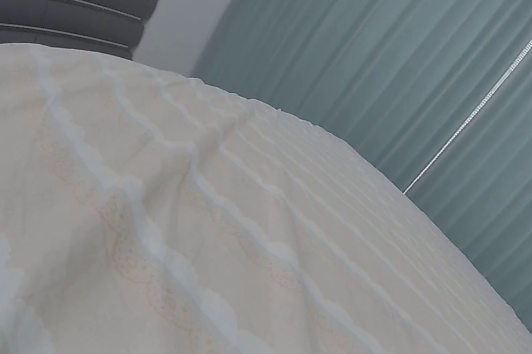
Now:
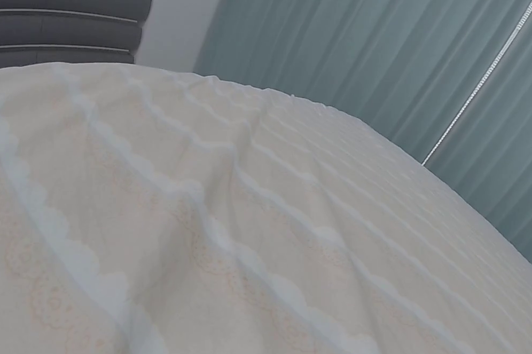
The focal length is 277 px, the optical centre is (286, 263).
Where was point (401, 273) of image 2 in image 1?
[360, 301]
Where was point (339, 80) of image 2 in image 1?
[331, 102]
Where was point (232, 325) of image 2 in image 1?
[139, 342]
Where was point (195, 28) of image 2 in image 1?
[196, 33]
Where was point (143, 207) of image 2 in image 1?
[75, 200]
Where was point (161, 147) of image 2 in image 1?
[116, 140]
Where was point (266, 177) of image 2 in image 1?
[225, 184]
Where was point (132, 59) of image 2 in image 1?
[129, 55]
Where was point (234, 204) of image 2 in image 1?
[179, 208]
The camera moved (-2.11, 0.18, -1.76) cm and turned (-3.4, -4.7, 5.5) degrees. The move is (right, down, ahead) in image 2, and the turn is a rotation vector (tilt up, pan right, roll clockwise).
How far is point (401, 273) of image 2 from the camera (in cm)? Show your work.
Match in image 1: (360, 301)
Lens distortion: too large to triangulate
Estimated depth: about 22.8 cm
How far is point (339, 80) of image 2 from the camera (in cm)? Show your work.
Match in image 1: (331, 102)
Lens distortion: too large to triangulate
Estimated depth: about 128.8 cm
